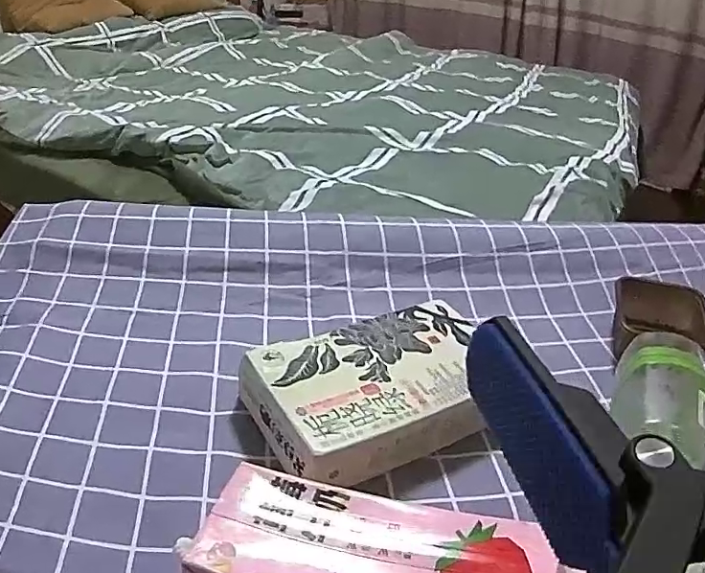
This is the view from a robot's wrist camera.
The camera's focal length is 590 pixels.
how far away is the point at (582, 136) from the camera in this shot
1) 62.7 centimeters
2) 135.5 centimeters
2) 135.5 centimeters
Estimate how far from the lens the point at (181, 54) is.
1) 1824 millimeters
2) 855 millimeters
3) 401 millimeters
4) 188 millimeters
1) 1824 millimeters
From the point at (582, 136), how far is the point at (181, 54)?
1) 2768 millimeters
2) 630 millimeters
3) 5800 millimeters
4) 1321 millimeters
4) 1321 millimeters
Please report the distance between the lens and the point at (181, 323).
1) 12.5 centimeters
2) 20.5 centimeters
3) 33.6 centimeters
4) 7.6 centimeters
3) 33.6 centimeters
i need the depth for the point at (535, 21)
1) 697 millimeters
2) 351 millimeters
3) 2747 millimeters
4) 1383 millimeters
3) 2747 millimeters
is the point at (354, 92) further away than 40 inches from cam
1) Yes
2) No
1) Yes
